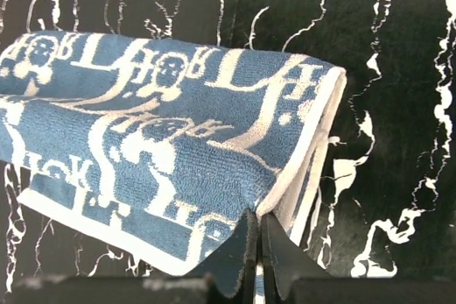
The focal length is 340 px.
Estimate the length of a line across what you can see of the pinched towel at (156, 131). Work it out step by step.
Physical size ≈ 15.4 cm
Edges: (143, 259), (167, 40)
Size in pixels = √((167 − 143)² + (259 − 40)²) = 220 px
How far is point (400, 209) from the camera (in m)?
0.19
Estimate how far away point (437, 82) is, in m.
0.17
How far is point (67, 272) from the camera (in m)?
0.30
